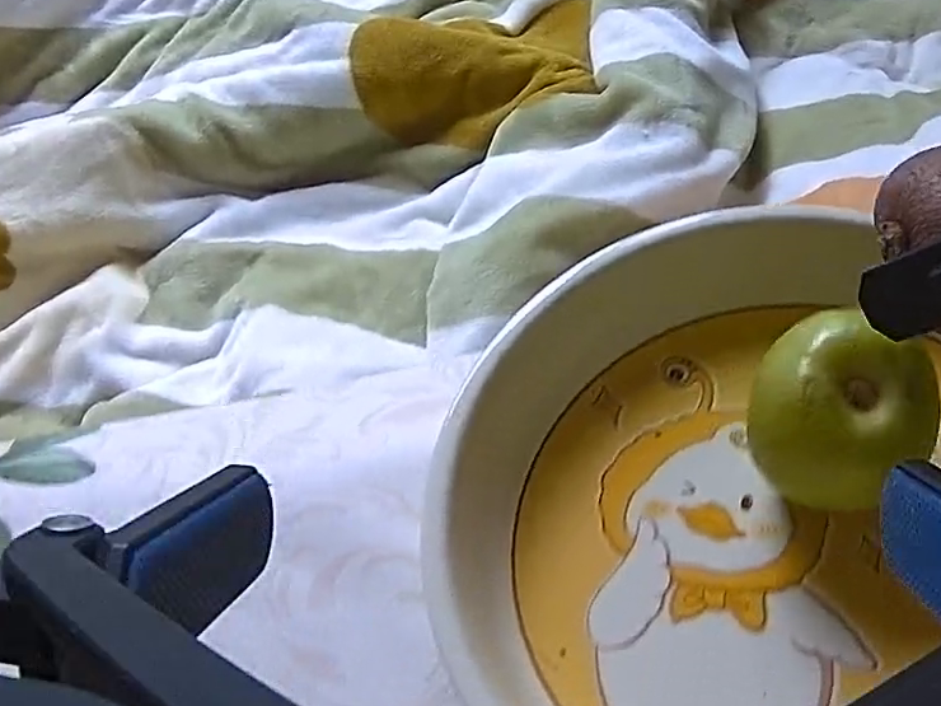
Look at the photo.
Prompt: Could you tell me the width of the green apple located at (x=841, y=403) (mm)?
Response: 45 millimetres

Prompt: Straight-line distance, the green apple located at (x=841, y=403) to the brown kiwi located at (x=940, y=191) (mm)?
Response: 55 millimetres

Prompt: Given the white bowl and the green apple located at (x=841, y=403), return the one closer to the camera.
Response: the green apple

